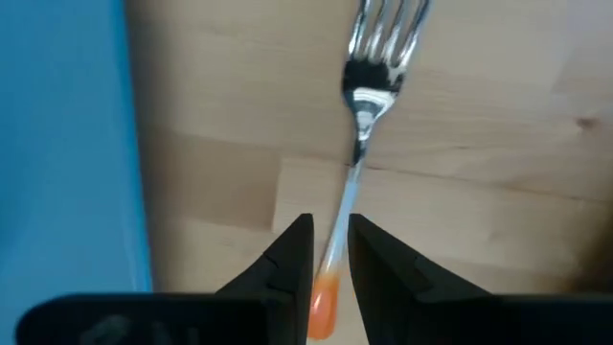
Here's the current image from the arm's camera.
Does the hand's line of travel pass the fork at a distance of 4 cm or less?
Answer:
no
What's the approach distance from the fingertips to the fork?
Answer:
roughly 5.4 cm
